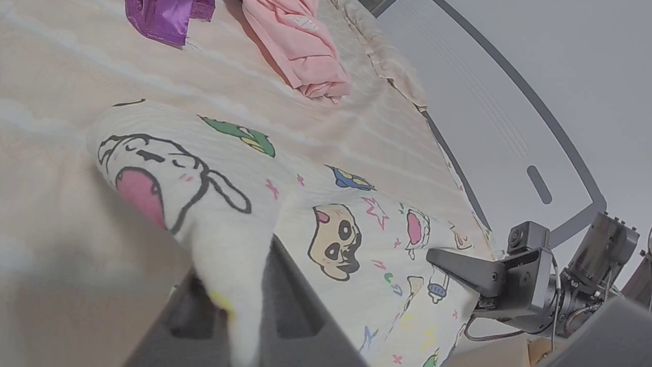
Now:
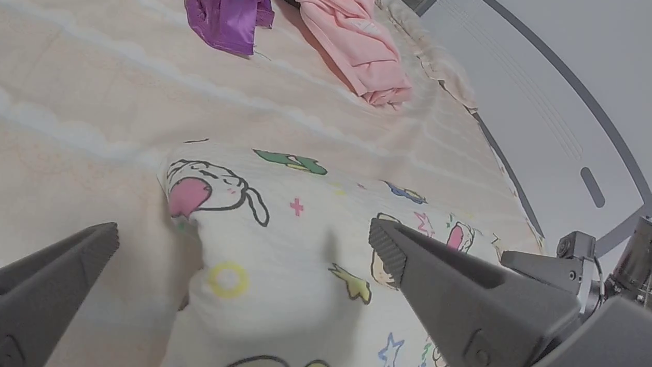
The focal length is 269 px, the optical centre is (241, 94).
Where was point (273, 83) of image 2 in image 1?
[203, 72]
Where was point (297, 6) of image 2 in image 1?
[240, 1]
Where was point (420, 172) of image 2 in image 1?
[352, 162]
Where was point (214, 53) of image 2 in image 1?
[147, 42]
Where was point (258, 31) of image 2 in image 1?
[194, 23]
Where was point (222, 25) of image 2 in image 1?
[157, 16]
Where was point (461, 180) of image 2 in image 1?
[399, 172]
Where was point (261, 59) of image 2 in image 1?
[192, 50]
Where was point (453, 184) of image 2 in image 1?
[389, 175]
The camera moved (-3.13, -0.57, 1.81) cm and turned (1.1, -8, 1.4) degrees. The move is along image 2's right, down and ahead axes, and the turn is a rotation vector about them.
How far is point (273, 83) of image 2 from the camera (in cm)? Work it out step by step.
Match in image 1: (203, 72)
Lens distortion: small
With the camera's turn undone = (203, 72) rotated by (-1.1, 8, -1.4) degrees = (240, 78)
Disparity in x = 240 - 273 = -33 px
Pixels from centre = 240 - 241 = -1 px
Depth = (focal length * move right - pixels from centre * move ahead) / disparity = (269 * (-3.13) - (-1) * 1.81) / (-33) = (-841.97 - (-1.81)) / (-33) = -840.16 / (-33) = 25.5 cm
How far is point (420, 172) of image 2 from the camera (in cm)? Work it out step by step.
Match in image 1: (352, 162)
Lens distortion: too large to triangulate
Depth ≈ 30.0 cm
